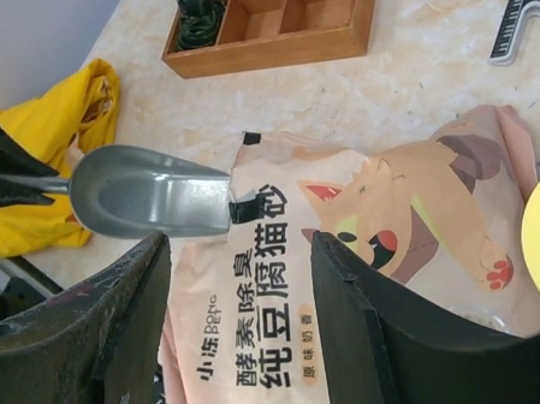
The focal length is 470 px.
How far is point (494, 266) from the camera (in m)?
0.31
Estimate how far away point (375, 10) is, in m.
0.53
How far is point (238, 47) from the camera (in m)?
0.55
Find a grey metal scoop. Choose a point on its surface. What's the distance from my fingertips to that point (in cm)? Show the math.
Where the fingertips would meet: at (243, 239), depth: about 14.9 cm
Grey metal scoop: at (128, 190), depth: about 42.1 cm
Ahead = object depth - fingertip depth = 42.1 - 14.9 = 27.2 cm
Right of the fingertips: about -10.9 cm
Down from the fingertips: about -0.7 cm
Distance = sqrt(ahead^2 + right^2 + down^2) = sqrt(27.2^2 + (-10.9)^2 + (-0.7)^2) = 29.3 cm
